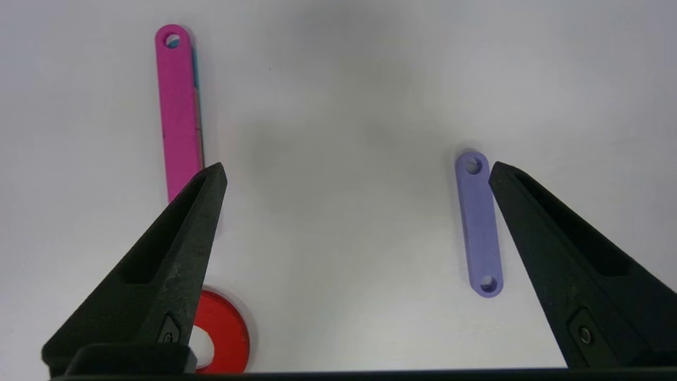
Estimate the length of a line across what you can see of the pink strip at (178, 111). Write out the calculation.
True size ≈ 2.1 cm
Endpoints: (160, 113), (198, 110)
Size in the image = sqrt((198 - 160)^2 + (113 - 110)^2) = 38 px
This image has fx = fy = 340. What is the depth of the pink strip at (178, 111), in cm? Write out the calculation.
Depth = focal length * true size / size in the image = 340 * 2.1 / 38 = 18.8 cm
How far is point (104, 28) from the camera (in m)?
0.212
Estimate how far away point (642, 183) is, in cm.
20.5
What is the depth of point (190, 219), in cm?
9.1
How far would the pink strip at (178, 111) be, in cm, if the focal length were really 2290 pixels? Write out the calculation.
Depth = focal length * true size / size in the image = 2290 * 2.1 / 38 = 126.6 cm
